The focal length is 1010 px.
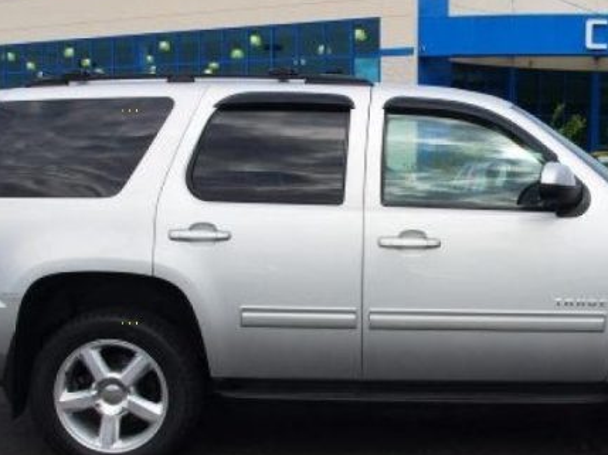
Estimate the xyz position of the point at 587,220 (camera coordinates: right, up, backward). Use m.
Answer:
(1.33, 0.03, -4.64)

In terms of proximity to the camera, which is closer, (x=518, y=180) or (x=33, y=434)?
(x=518, y=180)

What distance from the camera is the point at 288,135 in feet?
16.3

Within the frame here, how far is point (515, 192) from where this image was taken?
478cm

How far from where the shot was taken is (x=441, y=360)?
4703mm

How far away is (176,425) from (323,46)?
2959cm

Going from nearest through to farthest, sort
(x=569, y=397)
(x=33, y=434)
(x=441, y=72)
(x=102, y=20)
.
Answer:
(x=569, y=397) < (x=33, y=434) < (x=441, y=72) < (x=102, y=20)

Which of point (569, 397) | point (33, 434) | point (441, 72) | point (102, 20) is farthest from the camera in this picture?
point (102, 20)

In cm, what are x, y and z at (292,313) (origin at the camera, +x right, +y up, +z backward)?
(-5, -41, -475)

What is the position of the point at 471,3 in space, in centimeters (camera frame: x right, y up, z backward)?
(558, 748, -3338)

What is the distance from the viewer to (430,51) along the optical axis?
31413 millimetres

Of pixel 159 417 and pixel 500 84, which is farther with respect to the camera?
pixel 500 84

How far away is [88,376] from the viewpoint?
200 inches

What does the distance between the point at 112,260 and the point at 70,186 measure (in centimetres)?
46

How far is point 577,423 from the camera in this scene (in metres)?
5.70

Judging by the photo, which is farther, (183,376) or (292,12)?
(292,12)

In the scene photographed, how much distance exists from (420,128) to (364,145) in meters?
0.29

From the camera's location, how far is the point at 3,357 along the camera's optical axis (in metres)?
4.98

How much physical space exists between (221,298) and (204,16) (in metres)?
32.7

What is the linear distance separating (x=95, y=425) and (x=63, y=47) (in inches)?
1472

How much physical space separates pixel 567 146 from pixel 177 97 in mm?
1961

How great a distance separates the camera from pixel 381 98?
498 cm

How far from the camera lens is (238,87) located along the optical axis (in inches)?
201
